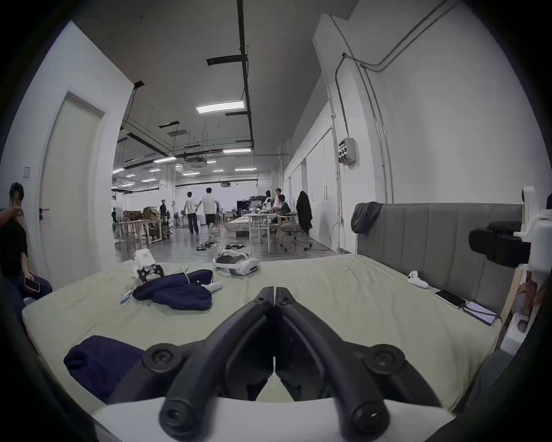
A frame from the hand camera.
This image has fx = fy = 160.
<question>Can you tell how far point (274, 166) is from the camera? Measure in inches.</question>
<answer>approx. 244.8 in</answer>
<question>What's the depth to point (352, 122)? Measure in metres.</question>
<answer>approx. 1.998 m</answer>
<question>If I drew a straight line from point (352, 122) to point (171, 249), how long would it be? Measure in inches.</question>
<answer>approx. 182.9 in</answer>
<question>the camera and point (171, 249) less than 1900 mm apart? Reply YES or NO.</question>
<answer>NO</answer>
